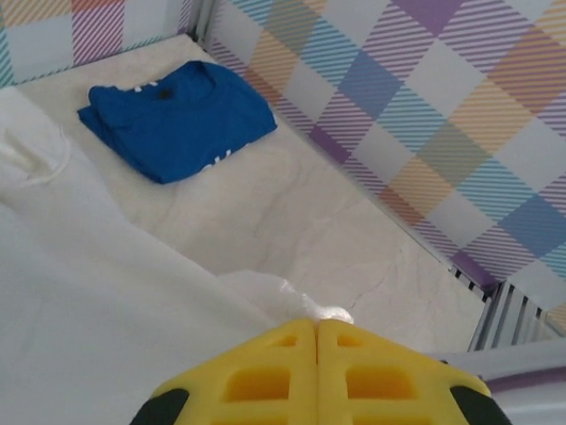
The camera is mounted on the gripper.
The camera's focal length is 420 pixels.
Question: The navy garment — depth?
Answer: Approximately 0.572 m

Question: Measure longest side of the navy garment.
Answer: Approximately 0.248 m

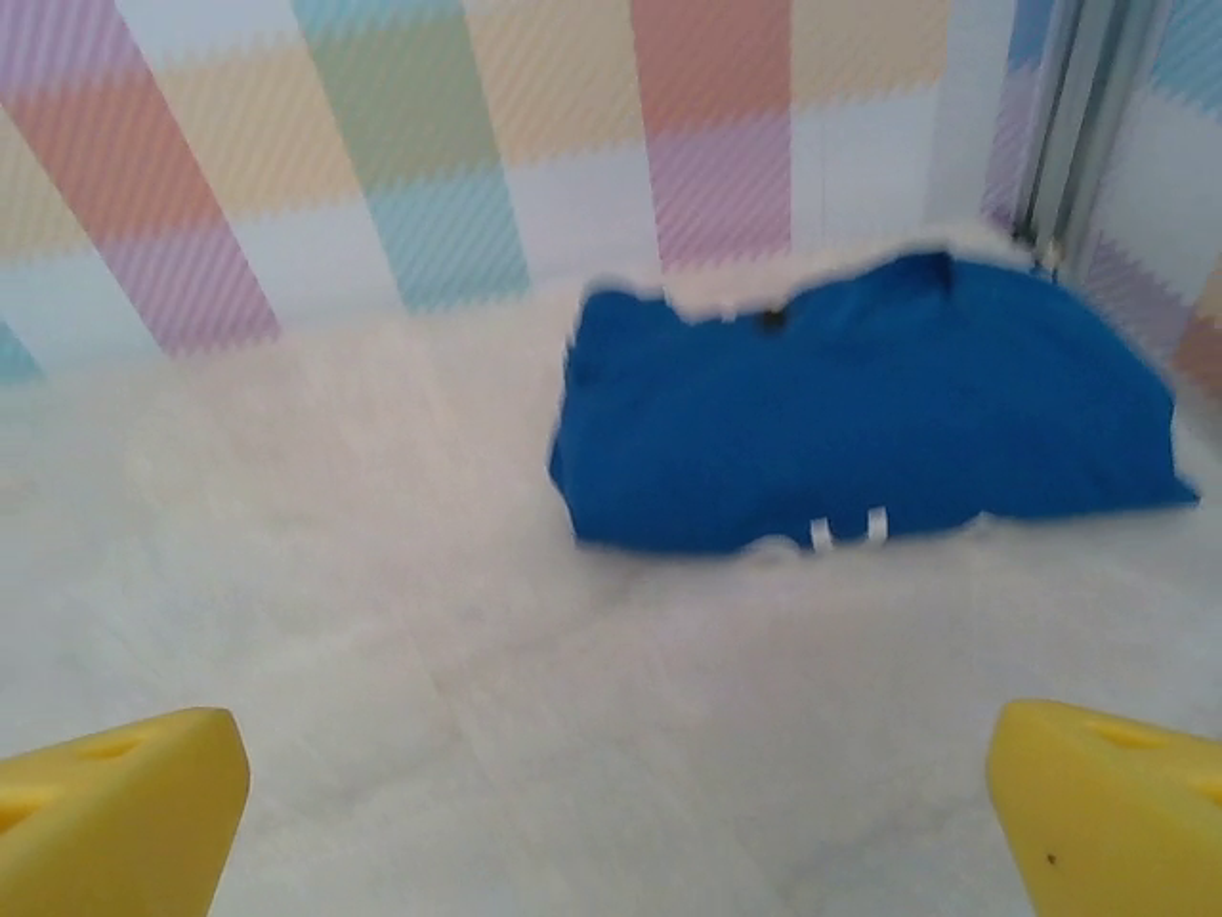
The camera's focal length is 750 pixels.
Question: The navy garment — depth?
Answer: Approximately 0.301 m

